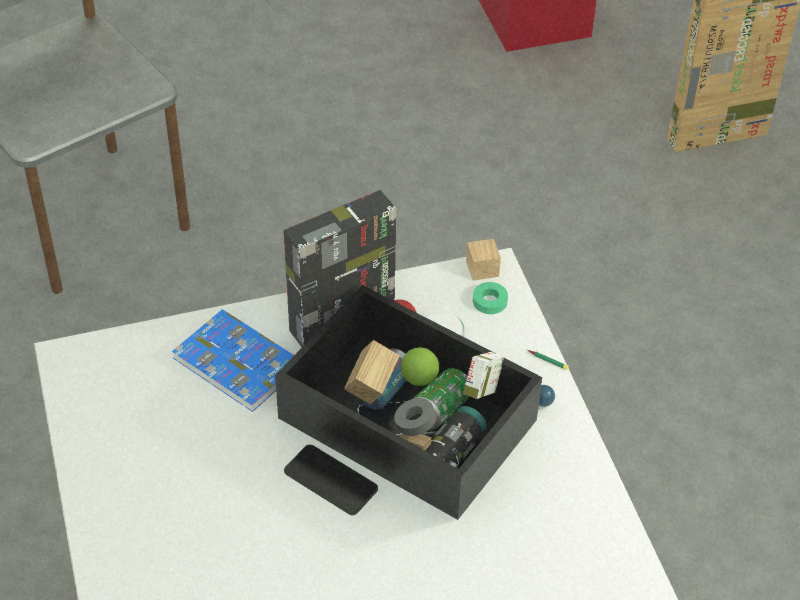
> the depth at the block at 371,372?
A) 5.5 meters
B) 2.6 meters
B) 2.6 meters
> the depth at the surface at 490,433?
A) 3.7 meters
B) 2.6 meters
B) 2.6 meters
> the depth at the jar at 458,435?
A) 1.3 meters
B) 2.6 meters
B) 2.6 meters
> the depth at the surface at 187,490?
A) 4.5 meters
B) 2.6 meters
B) 2.6 meters
